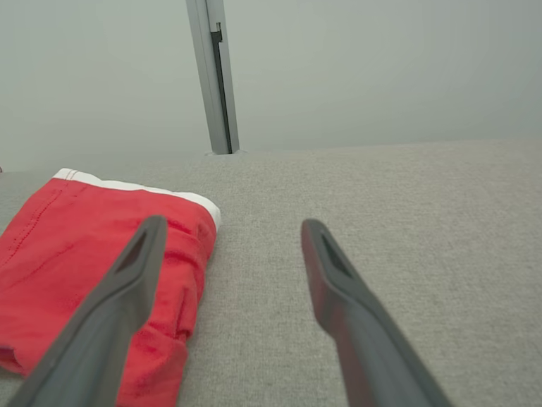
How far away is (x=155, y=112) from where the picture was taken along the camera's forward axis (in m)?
0.73

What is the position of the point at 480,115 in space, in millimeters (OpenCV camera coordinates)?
(400, -169, 700)

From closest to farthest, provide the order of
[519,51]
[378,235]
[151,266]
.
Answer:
[151,266] → [378,235] → [519,51]

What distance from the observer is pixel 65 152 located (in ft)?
2.59

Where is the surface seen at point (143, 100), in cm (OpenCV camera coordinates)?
(-27.1, -22.0, 71.5)

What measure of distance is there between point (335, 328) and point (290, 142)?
2.265 feet

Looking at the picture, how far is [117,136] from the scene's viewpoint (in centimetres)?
76.2

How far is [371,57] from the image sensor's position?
0.66m

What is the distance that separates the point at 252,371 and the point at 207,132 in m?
0.62

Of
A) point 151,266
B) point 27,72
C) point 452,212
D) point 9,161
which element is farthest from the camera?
point 9,161

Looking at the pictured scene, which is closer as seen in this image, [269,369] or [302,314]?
[269,369]

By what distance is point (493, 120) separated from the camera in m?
0.70

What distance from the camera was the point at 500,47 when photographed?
63.5cm

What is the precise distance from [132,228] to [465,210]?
27.1 cm

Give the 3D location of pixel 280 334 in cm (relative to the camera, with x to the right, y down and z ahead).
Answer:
(0.6, 8.1, 21.3)

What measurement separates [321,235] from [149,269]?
0.156 ft

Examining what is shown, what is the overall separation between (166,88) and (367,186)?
1.696ft

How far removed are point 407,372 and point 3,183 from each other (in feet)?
1.85

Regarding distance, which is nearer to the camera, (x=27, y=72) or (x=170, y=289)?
(x=170, y=289)

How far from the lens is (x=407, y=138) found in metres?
0.73

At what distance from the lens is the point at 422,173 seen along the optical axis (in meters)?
0.37

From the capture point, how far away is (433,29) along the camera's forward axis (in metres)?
0.63
